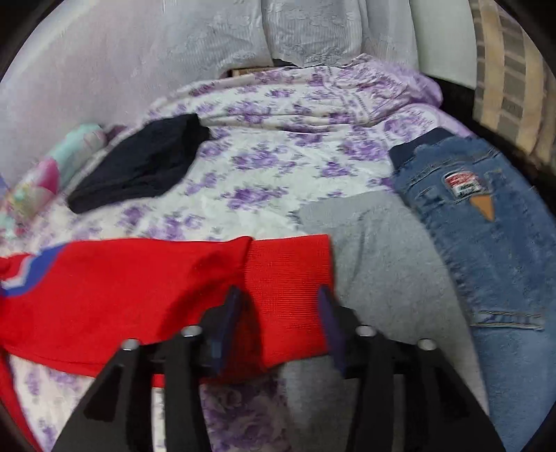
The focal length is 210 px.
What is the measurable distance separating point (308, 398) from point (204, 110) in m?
0.474

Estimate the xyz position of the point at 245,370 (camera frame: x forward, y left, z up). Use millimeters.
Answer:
(92, 17, -68)

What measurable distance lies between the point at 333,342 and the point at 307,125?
1.139 feet

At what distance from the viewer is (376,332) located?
2.81 inches

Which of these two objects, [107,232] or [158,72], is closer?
[107,232]

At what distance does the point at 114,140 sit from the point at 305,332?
2.473ft

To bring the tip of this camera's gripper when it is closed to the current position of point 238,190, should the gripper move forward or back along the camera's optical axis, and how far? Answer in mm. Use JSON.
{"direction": "forward", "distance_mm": 92}

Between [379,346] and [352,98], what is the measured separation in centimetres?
45.2

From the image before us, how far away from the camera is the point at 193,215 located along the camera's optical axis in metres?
0.197

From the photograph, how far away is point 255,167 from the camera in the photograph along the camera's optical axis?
0.842 ft

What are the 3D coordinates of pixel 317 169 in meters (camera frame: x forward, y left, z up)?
(0.246, -0.046, 0.081)

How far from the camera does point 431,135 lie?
17.2 cm

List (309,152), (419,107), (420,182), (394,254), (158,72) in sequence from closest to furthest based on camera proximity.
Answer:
(394,254) < (420,182) < (309,152) < (419,107) < (158,72)

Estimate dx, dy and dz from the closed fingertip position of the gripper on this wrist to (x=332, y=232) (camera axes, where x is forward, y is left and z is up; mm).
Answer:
(11, -34, 39)

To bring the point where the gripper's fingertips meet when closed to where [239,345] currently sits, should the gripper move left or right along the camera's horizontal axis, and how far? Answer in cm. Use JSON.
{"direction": "left", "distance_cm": 2.1}

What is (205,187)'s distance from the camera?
233 millimetres

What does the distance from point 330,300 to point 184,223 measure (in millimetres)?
155

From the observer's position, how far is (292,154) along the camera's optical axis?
0.901 feet

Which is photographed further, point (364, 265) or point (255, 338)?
point (364, 265)

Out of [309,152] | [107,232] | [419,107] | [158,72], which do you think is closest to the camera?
[107,232]

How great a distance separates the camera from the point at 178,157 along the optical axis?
271 millimetres

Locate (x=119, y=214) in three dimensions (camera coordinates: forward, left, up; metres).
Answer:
(0.219, 0.207, 0.028)

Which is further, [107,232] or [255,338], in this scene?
[107,232]

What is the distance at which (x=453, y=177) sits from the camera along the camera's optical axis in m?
0.122

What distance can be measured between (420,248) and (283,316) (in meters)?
0.089

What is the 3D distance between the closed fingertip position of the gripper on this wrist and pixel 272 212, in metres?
0.085

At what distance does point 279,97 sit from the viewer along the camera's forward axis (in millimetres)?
373
